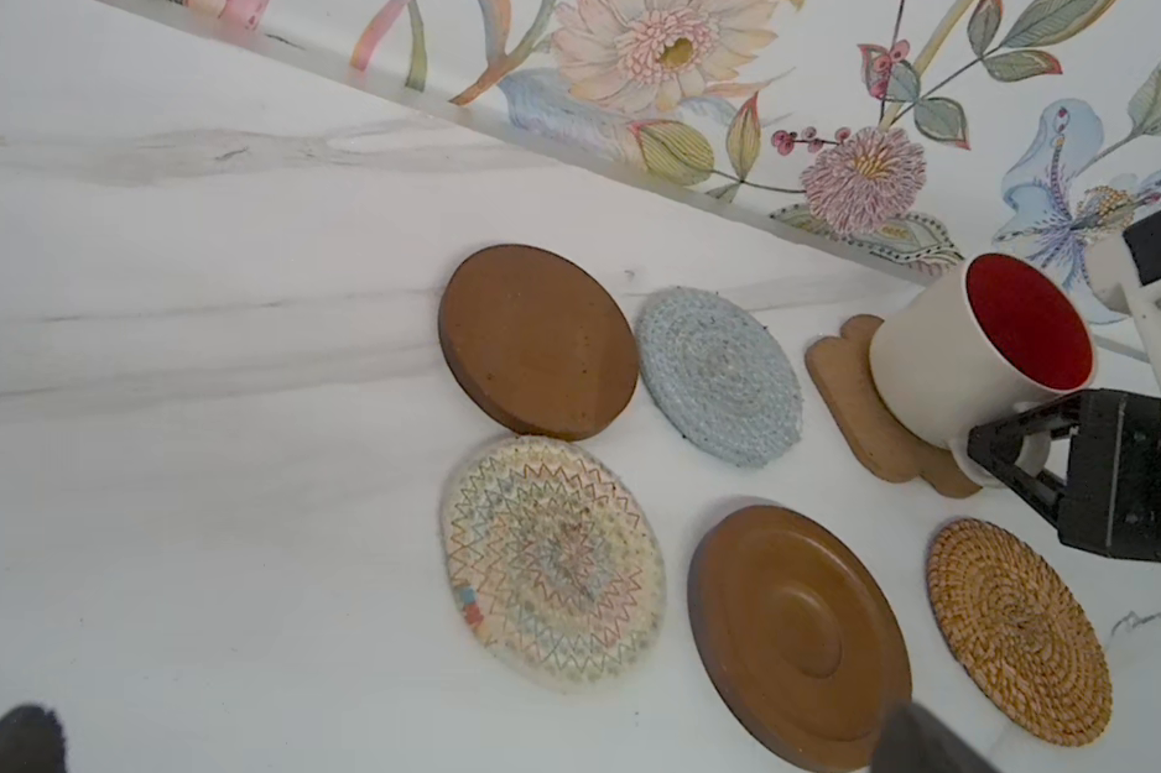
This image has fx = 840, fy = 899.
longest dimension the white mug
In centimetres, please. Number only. 11.1
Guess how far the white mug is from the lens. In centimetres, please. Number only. 44.4
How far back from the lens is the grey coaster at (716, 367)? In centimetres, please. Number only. 46.1
